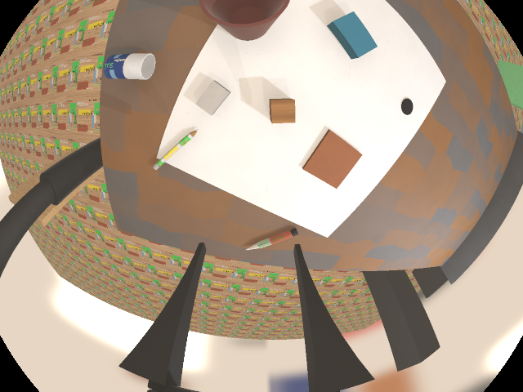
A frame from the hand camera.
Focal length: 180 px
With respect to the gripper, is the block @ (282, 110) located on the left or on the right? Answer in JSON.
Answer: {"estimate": "right"}
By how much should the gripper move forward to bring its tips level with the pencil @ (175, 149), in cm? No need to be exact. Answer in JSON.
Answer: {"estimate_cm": 11}
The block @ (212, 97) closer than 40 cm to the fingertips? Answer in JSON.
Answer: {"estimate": true}
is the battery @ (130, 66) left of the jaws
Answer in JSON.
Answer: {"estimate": true}
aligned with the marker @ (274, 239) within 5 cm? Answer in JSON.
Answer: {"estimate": false}
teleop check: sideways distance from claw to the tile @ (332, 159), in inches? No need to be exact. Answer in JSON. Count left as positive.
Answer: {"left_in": -4}
